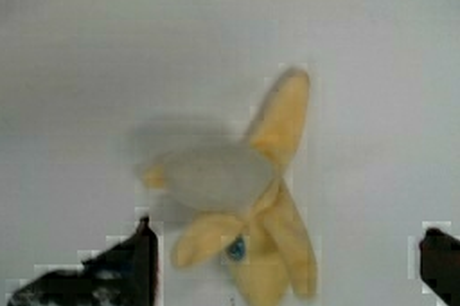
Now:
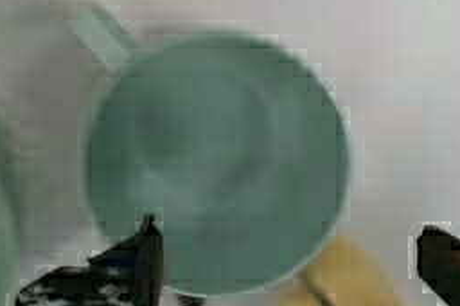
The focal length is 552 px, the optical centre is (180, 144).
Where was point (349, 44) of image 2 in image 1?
out of view
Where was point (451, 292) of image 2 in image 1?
on the gripper
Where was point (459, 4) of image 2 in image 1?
out of view
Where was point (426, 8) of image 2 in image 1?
out of view
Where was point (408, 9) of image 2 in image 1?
out of view
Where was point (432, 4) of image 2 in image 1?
out of view
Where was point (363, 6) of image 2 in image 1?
out of view
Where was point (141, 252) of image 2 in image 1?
on the gripper
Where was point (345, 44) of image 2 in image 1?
out of view
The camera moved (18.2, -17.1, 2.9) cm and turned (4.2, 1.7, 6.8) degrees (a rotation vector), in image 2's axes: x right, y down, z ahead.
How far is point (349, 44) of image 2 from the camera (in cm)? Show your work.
Same point in image 1: out of view, so can't triangulate
Depth by eye: about 30.3 cm
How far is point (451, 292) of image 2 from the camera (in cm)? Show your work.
Same point in image 1: it moves with the camera, so can't triangulate
Depth by eye: about 14.9 cm
